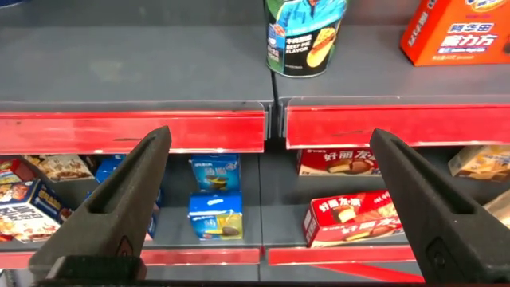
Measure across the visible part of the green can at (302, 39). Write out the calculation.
True size ≈ 6.2 cm
Edge pixels: (267, 39), (335, 39)
Apparent size = 335 - 267 = 68 px
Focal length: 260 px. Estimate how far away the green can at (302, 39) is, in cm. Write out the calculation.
Depth = focal length * true size / apparent size = 260 * 6.2 / 68 = 23.7 cm
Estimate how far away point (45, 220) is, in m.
0.507
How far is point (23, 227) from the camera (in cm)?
51.5
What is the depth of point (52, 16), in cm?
34.2
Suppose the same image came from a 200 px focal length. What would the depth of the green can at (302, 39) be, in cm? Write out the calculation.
Depth = focal length * true size / apparent size = 200 * 6.2 / 68 = 18.2 cm
